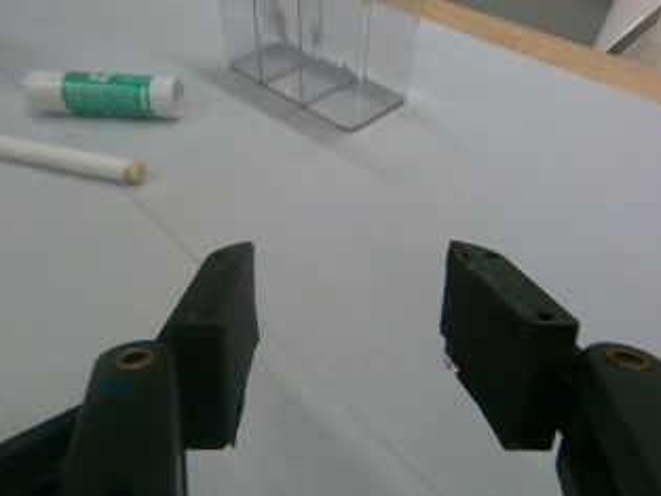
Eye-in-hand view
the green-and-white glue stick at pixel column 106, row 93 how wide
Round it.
about 1 inch
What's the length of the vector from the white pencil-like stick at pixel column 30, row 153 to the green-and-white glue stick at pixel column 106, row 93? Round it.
about 2 inches
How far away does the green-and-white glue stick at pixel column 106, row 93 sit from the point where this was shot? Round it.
about 11 inches
